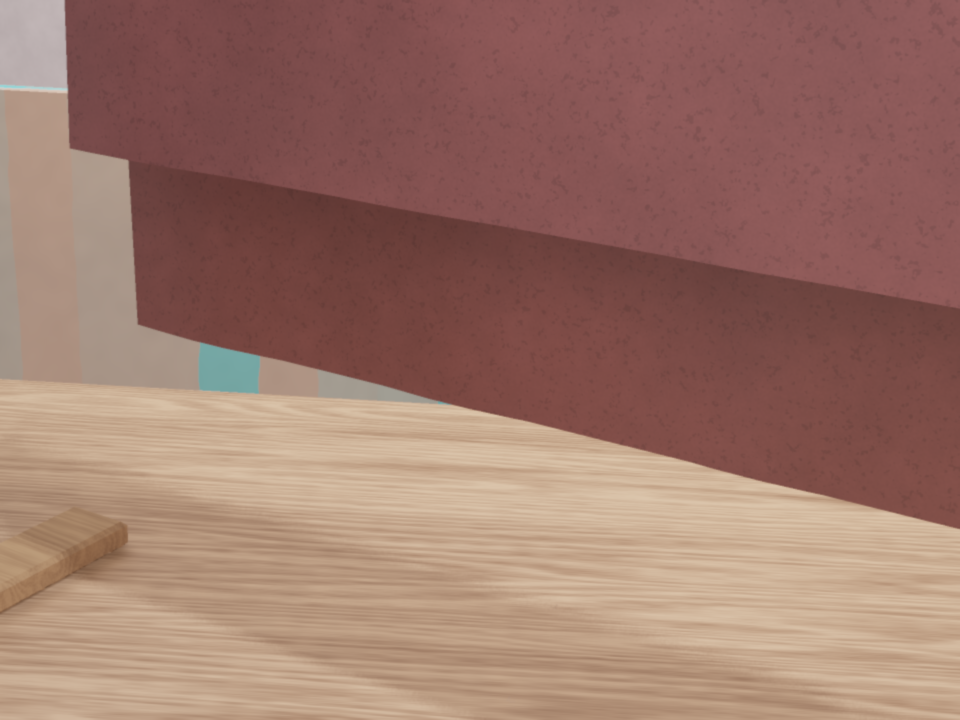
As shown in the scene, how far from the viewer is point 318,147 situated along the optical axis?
1.252 feet

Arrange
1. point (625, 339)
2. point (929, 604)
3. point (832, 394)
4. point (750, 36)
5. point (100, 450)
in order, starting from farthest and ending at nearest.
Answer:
point (100, 450) → point (929, 604) → point (625, 339) → point (832, 394) → point (750, 36)

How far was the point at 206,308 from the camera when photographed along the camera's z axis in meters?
0.451

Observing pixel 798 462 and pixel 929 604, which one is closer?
pixel 798 462

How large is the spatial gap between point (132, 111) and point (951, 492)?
252 mm

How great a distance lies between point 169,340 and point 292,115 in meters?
0.645

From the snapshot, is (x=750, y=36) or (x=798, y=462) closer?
(x=750, y=36)

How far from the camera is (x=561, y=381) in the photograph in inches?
15.53

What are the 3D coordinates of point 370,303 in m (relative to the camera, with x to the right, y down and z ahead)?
(-0.033, -0.017, 0.420)

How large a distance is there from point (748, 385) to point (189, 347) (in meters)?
0.697

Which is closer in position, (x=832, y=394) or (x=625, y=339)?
(x=832, y=394)

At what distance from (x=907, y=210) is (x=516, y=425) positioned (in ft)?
1.489

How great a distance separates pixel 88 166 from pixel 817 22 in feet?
2.436

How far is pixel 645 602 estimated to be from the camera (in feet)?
1.883

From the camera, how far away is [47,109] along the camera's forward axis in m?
0.951

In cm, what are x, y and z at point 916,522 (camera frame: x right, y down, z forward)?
(20.7, 7.7, 65.9)

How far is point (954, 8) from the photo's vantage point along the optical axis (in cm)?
29.4

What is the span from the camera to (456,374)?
0.410 m

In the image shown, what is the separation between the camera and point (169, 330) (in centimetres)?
46.2

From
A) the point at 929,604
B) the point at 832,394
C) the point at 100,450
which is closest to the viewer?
the point at 832,394

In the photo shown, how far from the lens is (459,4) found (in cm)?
34.9

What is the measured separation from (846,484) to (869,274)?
0.225 feet

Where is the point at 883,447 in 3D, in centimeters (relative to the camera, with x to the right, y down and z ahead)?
(10.2, 2.2, 35.3)
